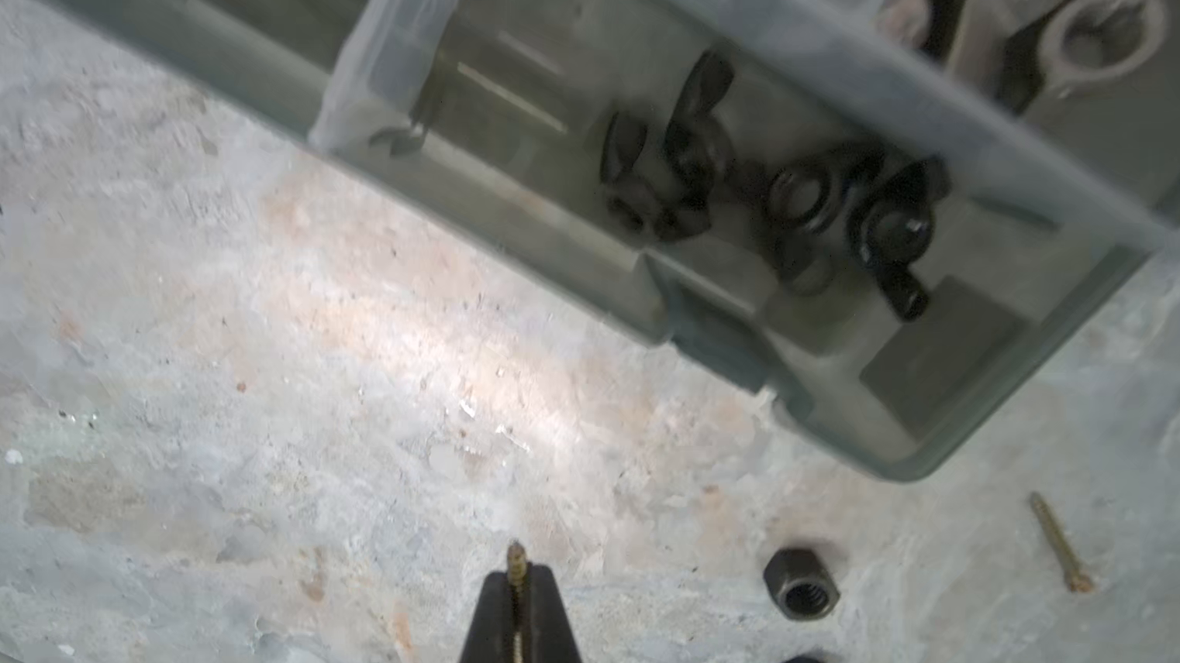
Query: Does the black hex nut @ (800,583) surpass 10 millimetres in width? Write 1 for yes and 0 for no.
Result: 1
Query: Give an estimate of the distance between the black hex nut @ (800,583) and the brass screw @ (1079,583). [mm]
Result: Just about 92 millimetres.
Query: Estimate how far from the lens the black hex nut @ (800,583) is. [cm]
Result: The black hex nut @ (800,583) sits about 18.9 centimetres away.
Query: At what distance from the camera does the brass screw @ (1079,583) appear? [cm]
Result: It's 17.9 centimetres away.
